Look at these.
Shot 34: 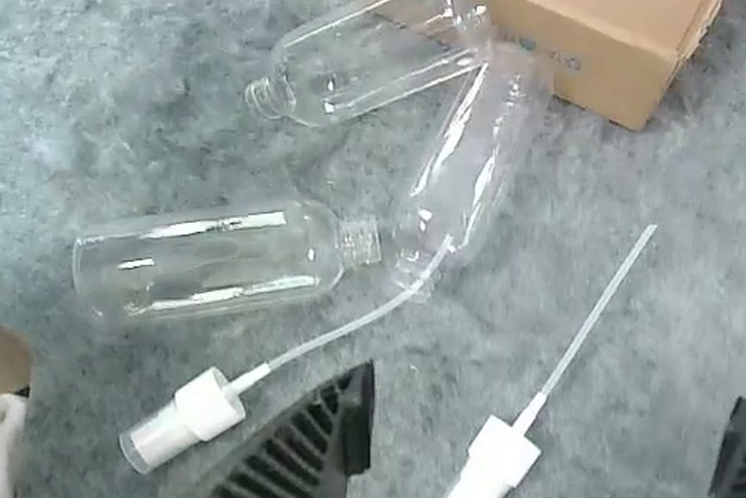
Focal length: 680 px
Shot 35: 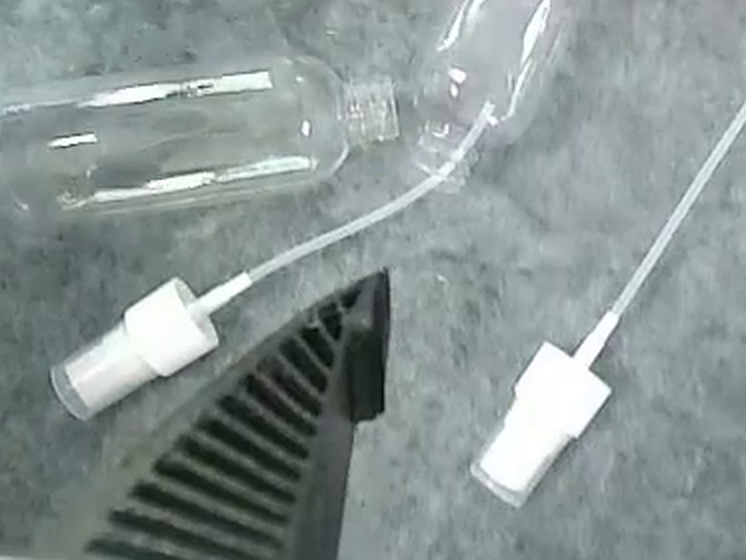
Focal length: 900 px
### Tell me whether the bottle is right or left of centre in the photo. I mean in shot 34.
left

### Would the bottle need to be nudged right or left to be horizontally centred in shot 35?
right

